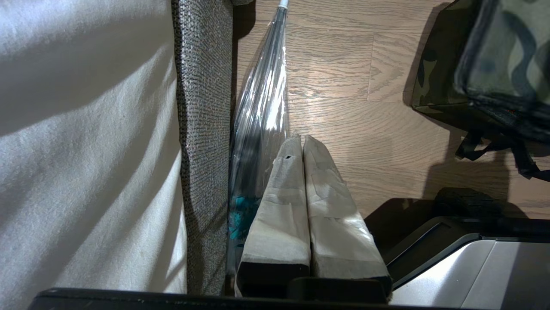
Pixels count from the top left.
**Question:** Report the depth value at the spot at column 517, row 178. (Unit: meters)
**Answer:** 0.572 m

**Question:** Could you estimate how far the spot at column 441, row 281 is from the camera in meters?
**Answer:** 0.339 m

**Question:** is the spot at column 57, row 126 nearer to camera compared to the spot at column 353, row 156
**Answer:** yes

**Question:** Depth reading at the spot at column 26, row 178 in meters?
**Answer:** 0.103 m

